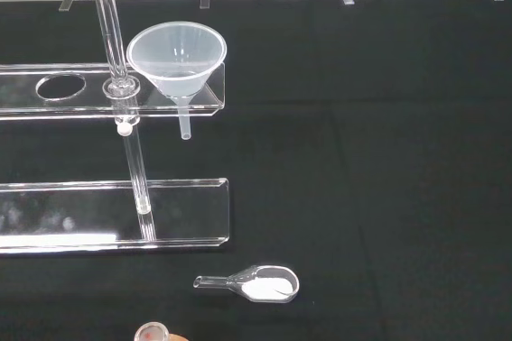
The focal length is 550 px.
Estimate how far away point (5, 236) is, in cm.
62.6
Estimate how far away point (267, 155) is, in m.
0.73
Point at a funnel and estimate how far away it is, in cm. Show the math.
Pixel: (176, 62)
Endpoints: (158, 90), (225, 42)
Size in the image = √((225 − 158)² + (90 − 42)²) = 82 px
Real size ≈ 7.6 cm
Depth = focal length × real size / size in the image = 550 × 7.6 / 82 = 51.0 cm
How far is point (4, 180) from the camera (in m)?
0.69
